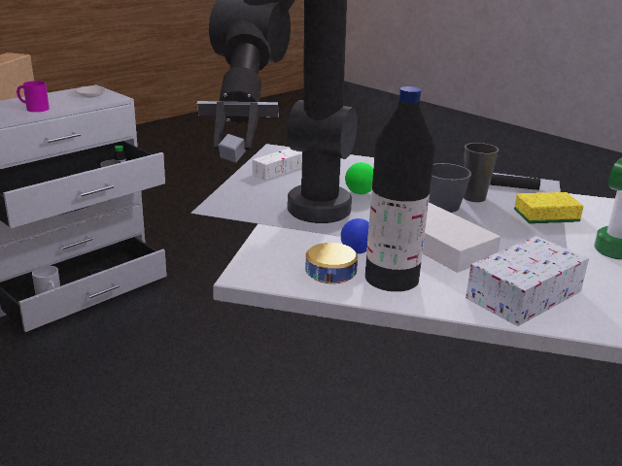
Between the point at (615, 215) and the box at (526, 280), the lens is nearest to the box at (526, 280).
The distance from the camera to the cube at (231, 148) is 0.9 meters.
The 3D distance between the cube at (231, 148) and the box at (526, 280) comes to 0.5 meters.
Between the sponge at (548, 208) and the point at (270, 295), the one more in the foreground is the point at (270, 295).
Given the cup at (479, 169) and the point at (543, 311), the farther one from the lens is the cup at (479, 169).
